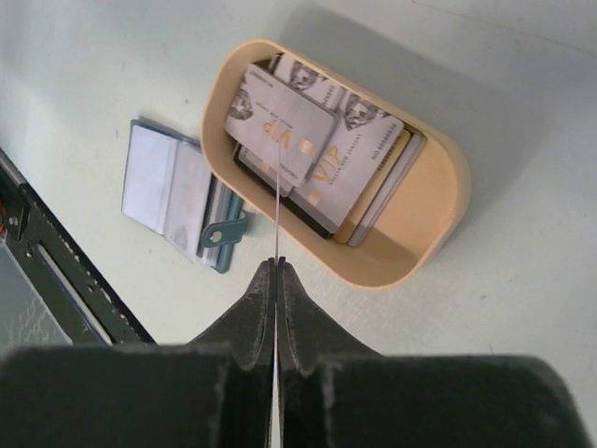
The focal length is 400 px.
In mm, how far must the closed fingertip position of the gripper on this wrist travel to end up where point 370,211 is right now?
135

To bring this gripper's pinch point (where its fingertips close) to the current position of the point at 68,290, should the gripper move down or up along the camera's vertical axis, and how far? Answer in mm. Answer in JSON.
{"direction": "down", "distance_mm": 74}

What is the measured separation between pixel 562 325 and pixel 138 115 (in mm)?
396

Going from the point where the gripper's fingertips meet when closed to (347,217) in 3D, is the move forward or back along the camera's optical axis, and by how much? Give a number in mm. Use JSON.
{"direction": "forward", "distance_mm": 124}

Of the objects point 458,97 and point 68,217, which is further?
point 68,217

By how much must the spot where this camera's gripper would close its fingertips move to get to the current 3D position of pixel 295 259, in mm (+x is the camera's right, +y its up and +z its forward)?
(5, -12, 171)

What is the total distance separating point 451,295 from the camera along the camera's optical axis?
258mm

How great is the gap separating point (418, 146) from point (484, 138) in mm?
37

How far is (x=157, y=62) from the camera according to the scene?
1.251 feet

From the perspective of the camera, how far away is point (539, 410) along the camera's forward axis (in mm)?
31

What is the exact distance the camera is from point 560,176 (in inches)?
8.66

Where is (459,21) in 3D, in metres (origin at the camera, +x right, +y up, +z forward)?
(0.093, 0.118, 0.237)

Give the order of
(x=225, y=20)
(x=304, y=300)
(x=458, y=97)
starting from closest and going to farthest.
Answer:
1. (x=304, y=300)
2. (x=458, y=97)
3. (x=225, y=20)

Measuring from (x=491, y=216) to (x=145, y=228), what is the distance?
329 millimetres

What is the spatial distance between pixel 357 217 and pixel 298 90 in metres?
0.096

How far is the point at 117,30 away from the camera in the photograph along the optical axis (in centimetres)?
40.9

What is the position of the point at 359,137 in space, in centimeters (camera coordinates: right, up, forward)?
(3.8, 5.5, 25.7)

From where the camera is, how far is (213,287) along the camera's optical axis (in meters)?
0.375

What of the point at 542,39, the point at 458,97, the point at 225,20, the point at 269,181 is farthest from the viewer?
the point at 225,20

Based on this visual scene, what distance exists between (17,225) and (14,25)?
0.922 ft

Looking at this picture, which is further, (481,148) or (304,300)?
(481,148)

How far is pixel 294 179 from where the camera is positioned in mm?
281

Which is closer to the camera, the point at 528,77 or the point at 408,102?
the point at 528,77

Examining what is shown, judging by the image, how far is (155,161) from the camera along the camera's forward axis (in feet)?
1.256

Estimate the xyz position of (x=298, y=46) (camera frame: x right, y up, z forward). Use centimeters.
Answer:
(-0.1, 13.1, 29.6)

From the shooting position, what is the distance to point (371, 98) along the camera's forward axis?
0.743 feet

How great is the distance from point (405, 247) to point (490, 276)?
0.171 ft
